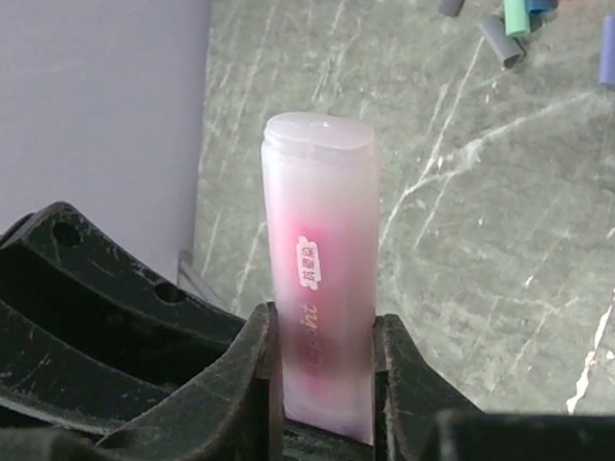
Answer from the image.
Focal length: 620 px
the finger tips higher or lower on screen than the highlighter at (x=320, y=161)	lower
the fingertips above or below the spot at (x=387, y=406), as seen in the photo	above
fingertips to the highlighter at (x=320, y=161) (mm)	47
